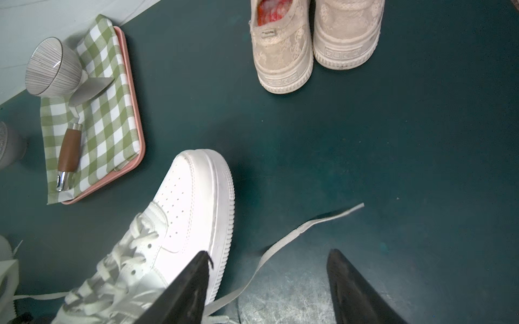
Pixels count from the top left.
Where would you grab the pink tray at (114, 174), its right or left side, to pull it in toward the middle of the image? right
The shoe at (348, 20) would linger in the frame longest under a pan in which direction, right or left? right
Would a person facing the camera need to reach to their left to get the shoe? yes
